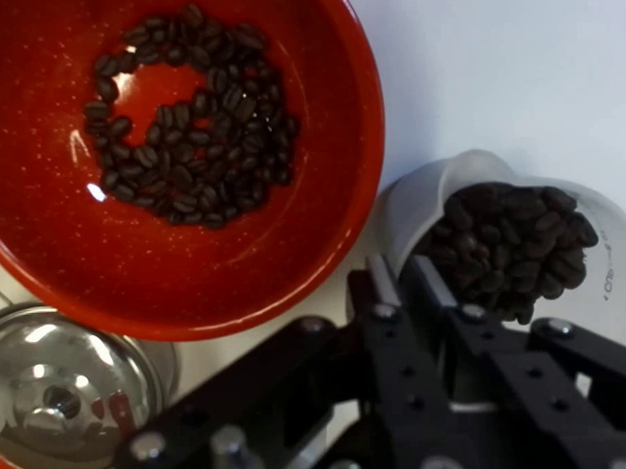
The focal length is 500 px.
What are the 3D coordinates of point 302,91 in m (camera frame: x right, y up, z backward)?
(-0.005, 0.061, -0.213)

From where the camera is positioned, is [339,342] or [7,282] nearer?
[339,342]

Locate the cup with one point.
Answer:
(624, 259)

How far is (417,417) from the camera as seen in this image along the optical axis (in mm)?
86

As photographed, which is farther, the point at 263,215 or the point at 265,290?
the point at 263,215

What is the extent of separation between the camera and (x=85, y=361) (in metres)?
0.226

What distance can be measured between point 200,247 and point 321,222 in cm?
6.5

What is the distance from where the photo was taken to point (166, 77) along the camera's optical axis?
0.216 metres

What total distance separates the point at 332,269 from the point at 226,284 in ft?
0.165

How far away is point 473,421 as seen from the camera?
0.094 m

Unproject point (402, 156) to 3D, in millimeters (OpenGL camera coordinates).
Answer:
(41, 36, -230)

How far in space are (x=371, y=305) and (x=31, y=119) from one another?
0.163 metres

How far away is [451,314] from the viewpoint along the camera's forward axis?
0.425 ft

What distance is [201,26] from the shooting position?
208 millimetres

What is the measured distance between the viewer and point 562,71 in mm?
217

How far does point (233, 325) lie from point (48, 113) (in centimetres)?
12.0

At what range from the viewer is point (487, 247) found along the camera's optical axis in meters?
0.171

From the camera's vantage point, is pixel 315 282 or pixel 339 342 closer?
pixel 339 342
